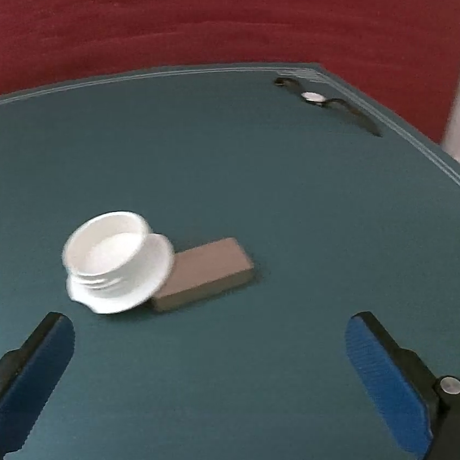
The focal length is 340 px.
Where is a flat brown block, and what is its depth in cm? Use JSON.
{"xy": [205, 281], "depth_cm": 18.1}
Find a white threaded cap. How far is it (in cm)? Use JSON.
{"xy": [116, 262], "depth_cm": 17.4}
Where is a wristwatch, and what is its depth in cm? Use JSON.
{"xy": [325, 102], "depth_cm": 40.4}
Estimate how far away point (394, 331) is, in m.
0.172
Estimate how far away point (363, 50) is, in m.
0.570
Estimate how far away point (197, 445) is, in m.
0.126
